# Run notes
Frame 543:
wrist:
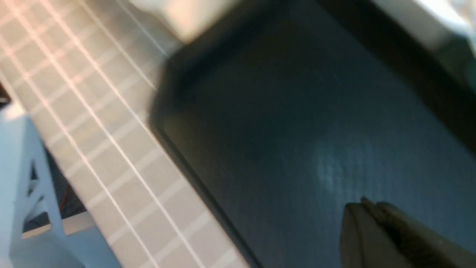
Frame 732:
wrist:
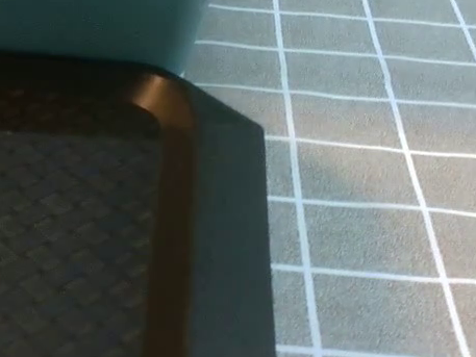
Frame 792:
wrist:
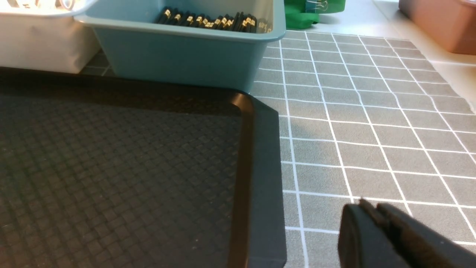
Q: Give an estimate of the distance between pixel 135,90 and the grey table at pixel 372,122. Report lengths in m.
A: 0.26 m
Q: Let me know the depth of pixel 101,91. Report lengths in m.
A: 0.38 m
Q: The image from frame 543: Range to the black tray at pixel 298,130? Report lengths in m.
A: 0.39 m
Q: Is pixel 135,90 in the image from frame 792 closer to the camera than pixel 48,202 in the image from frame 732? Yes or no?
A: No
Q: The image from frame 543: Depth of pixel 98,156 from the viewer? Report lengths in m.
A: 0.41 m
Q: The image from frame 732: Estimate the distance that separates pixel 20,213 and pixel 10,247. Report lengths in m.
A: 0.02 m
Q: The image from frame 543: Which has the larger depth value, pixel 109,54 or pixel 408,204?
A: Pixel 109,54
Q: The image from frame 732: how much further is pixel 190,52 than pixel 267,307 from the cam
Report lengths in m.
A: 0.16 m
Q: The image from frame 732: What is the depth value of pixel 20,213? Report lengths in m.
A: 0.32 m
